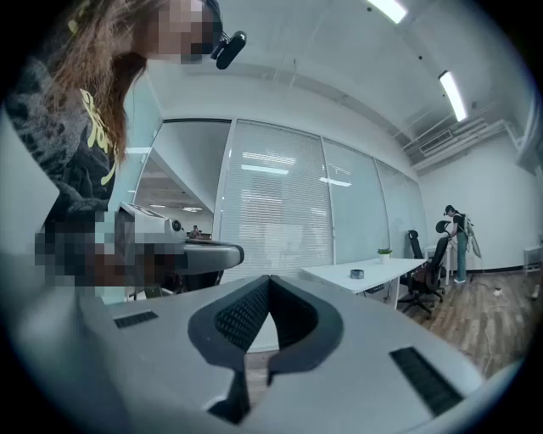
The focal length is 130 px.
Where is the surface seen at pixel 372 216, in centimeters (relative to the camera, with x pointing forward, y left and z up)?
(143.6, -130.9, -1.6)

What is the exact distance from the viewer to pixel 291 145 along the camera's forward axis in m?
1.326

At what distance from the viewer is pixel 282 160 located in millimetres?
1254

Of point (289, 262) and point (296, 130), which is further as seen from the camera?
point (296, 130)

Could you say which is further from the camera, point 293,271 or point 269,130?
point 269,130

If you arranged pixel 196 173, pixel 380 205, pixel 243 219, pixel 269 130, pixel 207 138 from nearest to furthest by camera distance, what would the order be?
pixel 243 219
pixel 269 130
pixel 380 205
pixel 207 138
pixel 196 173

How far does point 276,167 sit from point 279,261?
2.910 feet

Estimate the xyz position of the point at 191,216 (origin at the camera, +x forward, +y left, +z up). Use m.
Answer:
(4.103, 2.868, -0.042)

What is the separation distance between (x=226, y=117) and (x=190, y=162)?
162.6 centimetres

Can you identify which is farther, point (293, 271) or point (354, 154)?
point (354, 154)

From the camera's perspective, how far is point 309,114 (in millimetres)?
1514

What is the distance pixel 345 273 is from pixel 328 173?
1069 millimetres

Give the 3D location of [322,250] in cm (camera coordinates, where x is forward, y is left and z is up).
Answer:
(116.8, -48.8, -34.0)

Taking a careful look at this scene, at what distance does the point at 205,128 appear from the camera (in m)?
1.707

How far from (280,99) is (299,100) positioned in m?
0.320

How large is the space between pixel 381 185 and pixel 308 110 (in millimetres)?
1586

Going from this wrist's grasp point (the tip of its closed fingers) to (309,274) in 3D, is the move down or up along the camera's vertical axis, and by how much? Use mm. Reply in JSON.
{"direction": "down", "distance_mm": 398}

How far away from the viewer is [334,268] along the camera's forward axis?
1.014 metres

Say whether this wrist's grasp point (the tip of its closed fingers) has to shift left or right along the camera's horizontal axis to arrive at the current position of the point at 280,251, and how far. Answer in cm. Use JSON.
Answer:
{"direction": "right", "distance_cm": 7.6}

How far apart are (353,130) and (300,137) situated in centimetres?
115.0

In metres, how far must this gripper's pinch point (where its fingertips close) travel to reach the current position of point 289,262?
1.044

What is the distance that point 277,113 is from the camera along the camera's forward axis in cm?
138.5

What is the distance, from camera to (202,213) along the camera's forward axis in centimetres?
421.9

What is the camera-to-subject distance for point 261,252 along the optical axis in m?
1.038

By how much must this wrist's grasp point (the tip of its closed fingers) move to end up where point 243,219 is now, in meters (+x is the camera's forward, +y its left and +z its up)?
(0.947, 0.237, 0.015)

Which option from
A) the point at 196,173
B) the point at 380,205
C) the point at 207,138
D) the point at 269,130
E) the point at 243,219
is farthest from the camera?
the point at 196,173

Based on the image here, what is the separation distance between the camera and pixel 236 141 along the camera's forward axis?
3.874ft
